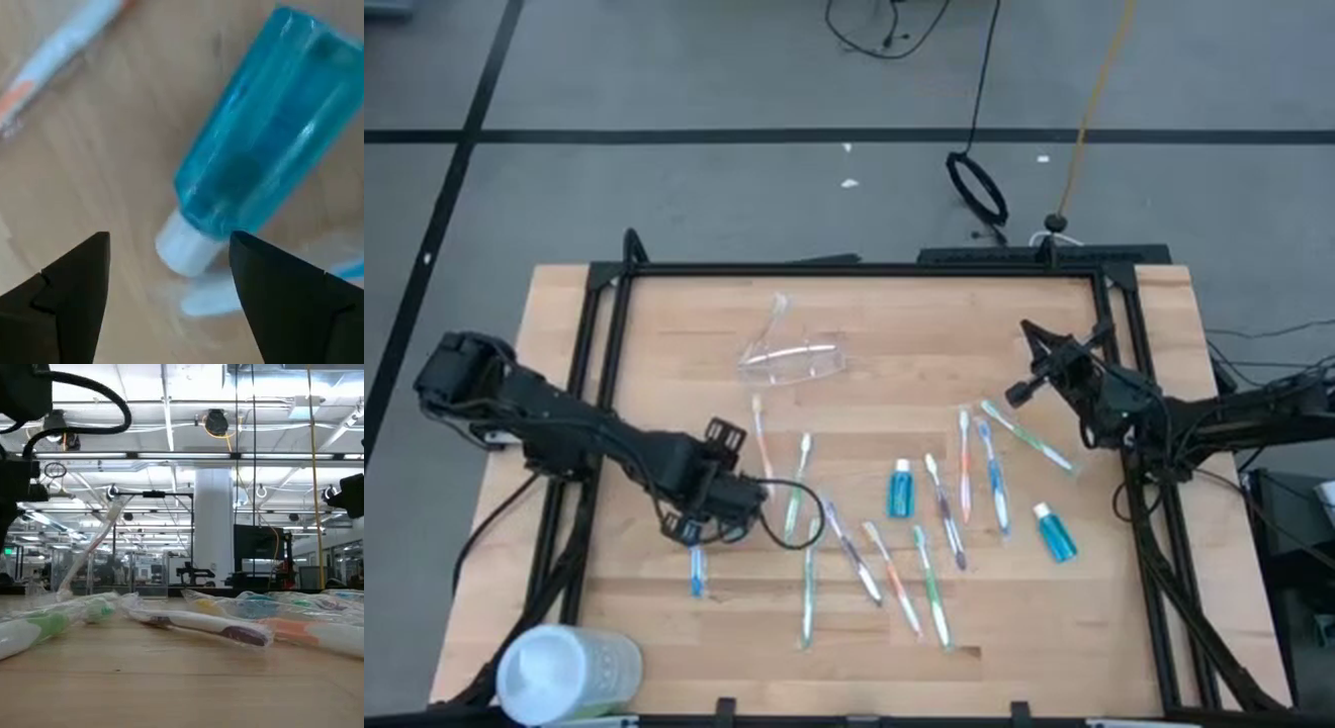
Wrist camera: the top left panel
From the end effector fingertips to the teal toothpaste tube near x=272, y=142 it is 5 centimetres.
